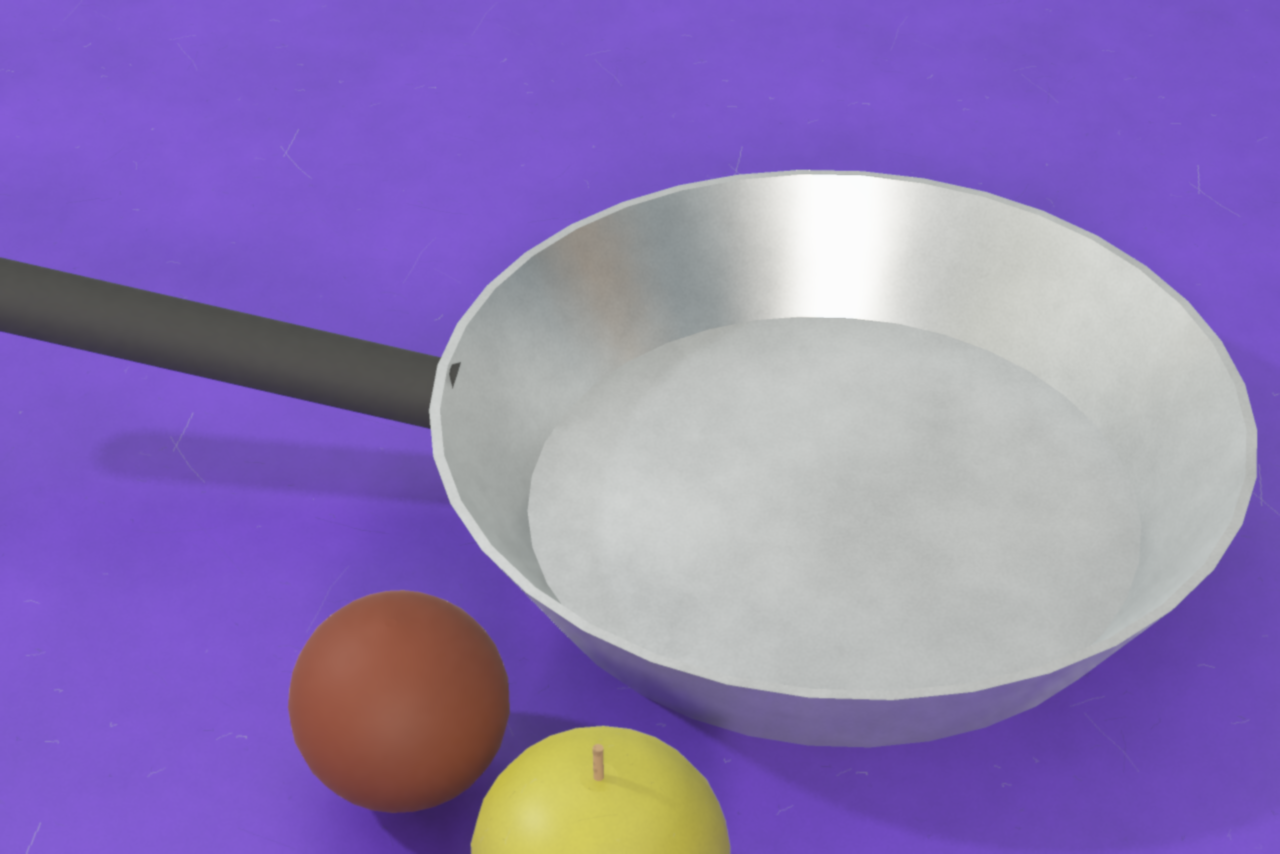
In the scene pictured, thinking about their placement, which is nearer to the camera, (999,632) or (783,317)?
(999,632)

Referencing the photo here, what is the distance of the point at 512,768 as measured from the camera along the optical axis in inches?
20.74

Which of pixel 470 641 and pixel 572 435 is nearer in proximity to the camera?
pixel 470 641

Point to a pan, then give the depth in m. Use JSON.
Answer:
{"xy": [791, 441], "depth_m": 0.688}

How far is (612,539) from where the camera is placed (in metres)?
0.65

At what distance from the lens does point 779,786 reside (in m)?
0.59

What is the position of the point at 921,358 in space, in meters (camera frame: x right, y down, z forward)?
(0.093, -0.023, 0.720)

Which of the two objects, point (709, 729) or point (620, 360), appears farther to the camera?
point (620, 360)

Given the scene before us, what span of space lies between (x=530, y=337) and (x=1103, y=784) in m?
0.23

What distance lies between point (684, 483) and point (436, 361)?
0.09 meters

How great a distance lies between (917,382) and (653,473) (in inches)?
3.81

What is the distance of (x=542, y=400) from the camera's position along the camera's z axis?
691 mm

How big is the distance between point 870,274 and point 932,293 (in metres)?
0.02

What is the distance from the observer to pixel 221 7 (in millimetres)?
908

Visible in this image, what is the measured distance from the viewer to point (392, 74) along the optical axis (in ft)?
2.84

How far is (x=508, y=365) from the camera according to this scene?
0.68 metres

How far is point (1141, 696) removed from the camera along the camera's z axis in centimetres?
61.0

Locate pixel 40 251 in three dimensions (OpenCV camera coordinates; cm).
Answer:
(-21.3, -6.2, 77.6)
